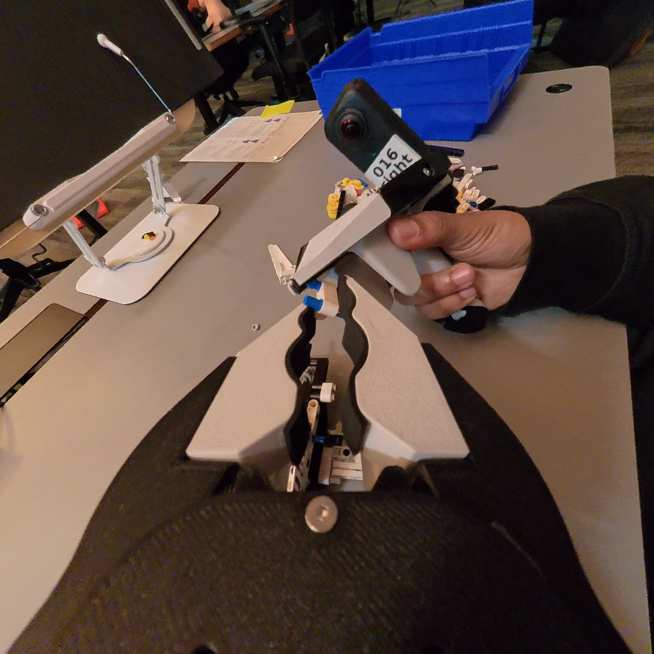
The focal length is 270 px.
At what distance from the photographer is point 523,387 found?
21.3 cm

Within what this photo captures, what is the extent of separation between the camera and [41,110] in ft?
0.91

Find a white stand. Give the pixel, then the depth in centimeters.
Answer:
[141, 248], 44.1 centimeters

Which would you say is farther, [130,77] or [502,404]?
[130,77]

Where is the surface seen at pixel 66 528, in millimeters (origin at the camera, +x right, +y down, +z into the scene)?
(-221, 171, 232)

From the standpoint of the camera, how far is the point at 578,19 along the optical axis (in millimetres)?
1664

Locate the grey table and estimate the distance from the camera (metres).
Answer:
(141, 389), 0.298 metres

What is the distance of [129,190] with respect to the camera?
2.50 m

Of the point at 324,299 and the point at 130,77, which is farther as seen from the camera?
the point at 130,77

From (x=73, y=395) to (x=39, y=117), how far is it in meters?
0.29

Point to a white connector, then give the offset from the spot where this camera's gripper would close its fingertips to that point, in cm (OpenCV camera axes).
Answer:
(329, 295), offset (0.1, -0.1, -1.8)

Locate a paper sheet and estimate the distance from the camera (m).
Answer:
(254, 137), 0.630 m

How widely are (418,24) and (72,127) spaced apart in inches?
22.92

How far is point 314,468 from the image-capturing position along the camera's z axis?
204 millimetres

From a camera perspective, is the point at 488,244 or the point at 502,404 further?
the point at 502,404

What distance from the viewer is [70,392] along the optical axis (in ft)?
1.05

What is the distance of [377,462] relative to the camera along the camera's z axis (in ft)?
0.23

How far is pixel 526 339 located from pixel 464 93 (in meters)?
0.36

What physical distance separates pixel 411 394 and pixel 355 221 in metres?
0.10

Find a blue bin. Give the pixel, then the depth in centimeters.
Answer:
[442,70], 36.2 centimeters

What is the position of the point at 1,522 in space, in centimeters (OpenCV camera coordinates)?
(-29.4, 17.7, 24.8)

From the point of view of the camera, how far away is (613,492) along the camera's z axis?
16.8 cm
